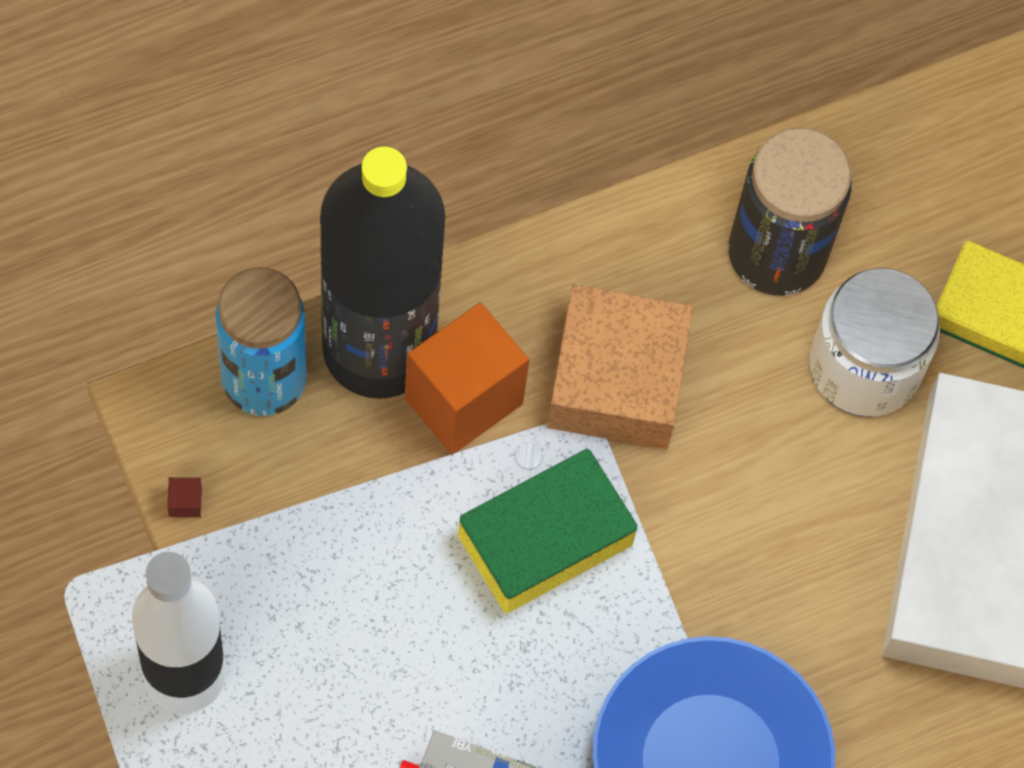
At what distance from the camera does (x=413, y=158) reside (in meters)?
3.159

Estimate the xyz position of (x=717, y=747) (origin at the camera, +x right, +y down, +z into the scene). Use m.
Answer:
(0.151, 0.267, 2.252)

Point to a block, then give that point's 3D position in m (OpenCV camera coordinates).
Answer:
[466, 378], at (-0.034, -0.004, 2.259)

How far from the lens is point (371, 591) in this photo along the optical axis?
90.08 inches

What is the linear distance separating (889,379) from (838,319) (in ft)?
0.195

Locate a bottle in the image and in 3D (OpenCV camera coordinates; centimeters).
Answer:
[379,271], at (-9.2, -7.8, 213.4)

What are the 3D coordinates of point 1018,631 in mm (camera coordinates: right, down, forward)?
(373, 182, 2257)

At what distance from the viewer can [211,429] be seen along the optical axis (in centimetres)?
233.4

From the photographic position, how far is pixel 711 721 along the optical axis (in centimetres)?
225.9

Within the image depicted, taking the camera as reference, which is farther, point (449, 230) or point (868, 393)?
point (449, 230)

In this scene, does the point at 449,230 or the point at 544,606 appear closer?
the point at 544,606

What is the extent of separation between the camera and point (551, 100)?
3.193m

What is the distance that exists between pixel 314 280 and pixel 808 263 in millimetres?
869

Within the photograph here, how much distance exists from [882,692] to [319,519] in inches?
17.34

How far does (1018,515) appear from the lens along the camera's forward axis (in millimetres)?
2292

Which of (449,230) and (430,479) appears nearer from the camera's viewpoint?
(430,479)

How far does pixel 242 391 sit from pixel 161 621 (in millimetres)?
262

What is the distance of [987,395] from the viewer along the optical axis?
7.636ft

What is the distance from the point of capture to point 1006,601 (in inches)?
89.19
